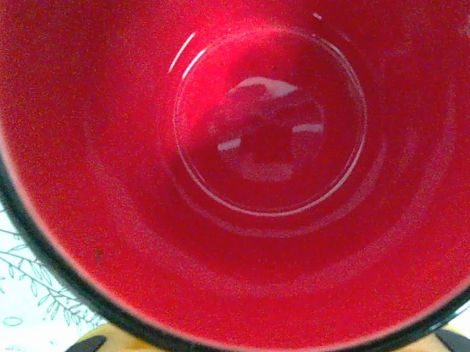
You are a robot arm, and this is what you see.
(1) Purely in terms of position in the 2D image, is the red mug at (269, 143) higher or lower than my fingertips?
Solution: higher
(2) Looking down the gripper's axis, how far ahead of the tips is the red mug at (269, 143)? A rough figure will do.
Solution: roughly 5 centimeters
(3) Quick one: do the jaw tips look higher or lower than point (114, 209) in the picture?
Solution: lower
